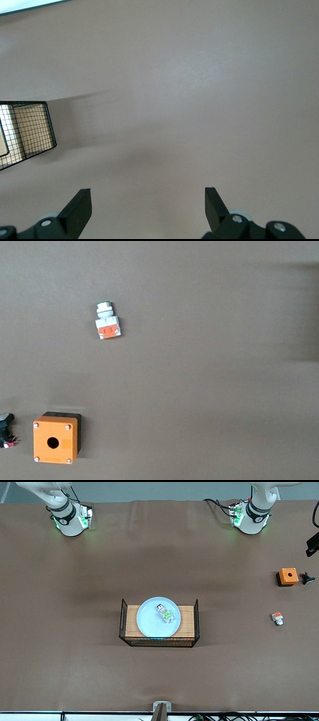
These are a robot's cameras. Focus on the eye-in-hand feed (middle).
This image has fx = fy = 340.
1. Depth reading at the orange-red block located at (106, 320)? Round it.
approximately 0.60m
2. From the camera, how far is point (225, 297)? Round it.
approximately 0.62m
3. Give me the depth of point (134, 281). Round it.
approximately 0.61m
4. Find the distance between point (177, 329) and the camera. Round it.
approximately 0.62m
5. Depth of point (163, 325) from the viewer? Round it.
approximately 0.62m
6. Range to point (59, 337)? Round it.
approximately 0.63m
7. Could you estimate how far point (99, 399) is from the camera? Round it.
approximately 0.64m
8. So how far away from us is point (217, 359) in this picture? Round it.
approximately 0.63m
